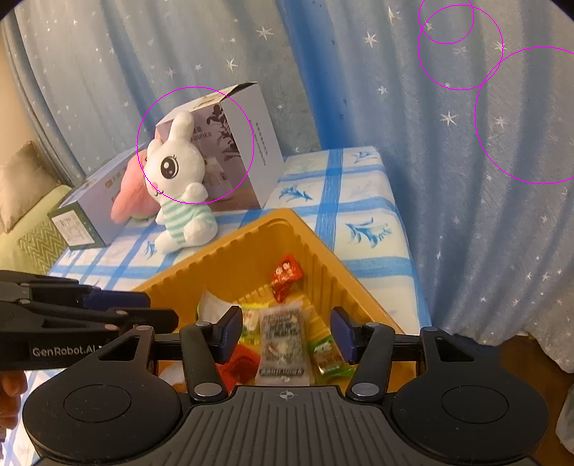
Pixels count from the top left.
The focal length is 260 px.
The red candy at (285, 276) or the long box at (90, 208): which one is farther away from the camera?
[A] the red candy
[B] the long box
B

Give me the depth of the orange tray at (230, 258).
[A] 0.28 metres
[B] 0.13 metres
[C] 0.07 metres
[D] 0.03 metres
A

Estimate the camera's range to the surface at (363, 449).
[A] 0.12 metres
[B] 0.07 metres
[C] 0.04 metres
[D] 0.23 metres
C

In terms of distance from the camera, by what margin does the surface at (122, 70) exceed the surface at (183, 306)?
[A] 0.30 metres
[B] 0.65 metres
A

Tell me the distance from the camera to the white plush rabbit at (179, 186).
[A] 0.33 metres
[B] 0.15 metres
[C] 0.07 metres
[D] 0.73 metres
A

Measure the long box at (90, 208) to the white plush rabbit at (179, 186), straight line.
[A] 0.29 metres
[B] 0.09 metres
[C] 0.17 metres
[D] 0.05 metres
A

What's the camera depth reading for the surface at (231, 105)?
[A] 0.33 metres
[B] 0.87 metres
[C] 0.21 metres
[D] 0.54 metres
A

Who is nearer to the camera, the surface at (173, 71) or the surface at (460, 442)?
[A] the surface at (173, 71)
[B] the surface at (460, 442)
B

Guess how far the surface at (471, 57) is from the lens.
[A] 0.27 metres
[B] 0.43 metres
A

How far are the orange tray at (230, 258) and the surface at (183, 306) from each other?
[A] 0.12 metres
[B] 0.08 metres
B

